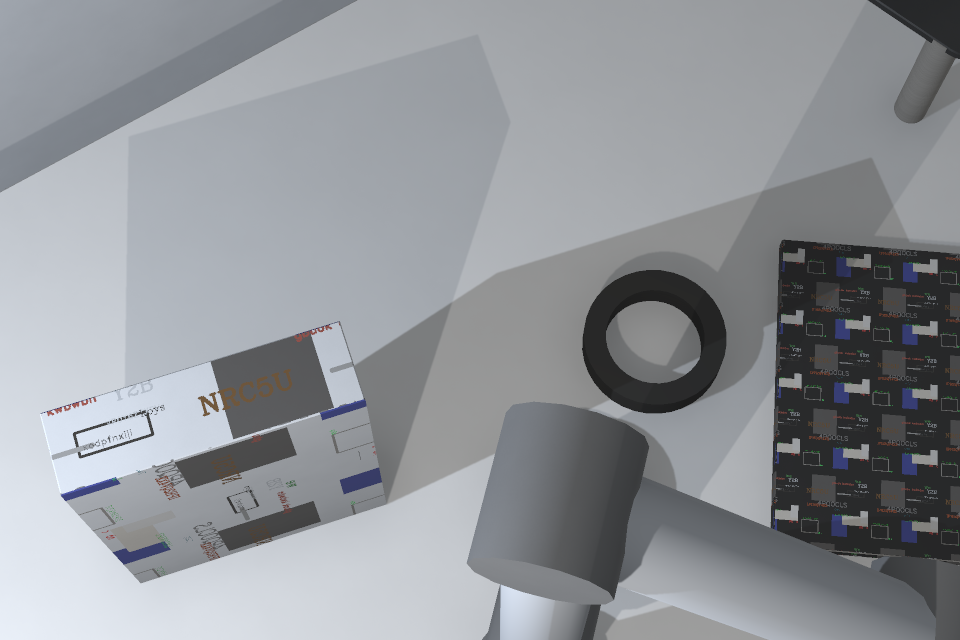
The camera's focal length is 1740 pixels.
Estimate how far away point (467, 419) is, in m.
1.344
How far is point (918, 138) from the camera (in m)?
1.425
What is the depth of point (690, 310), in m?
1.358
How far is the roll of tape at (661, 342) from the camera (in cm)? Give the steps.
Actual size ~ 10.9 cm
Edges: (584, 327), (724, 355)
Size in pixels = sqrt((724 - 584)**2 + (355 - 327)**2) = 143 px
Depth = focal length * actual size / size in pixels = 1740 * 10.9 / 143 = 132.6 cm
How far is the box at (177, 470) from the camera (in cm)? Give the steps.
Actual size ~ 19.0 cm
Edges: (69, 504), (367, 412)
Size in pixels = sqrt((367 - 69)**2 + (504 - 412)**2) = 312 px
Depth = focal length * actual size / size in pixels = 1740 * 19.0 / 312 = 106.0 cm
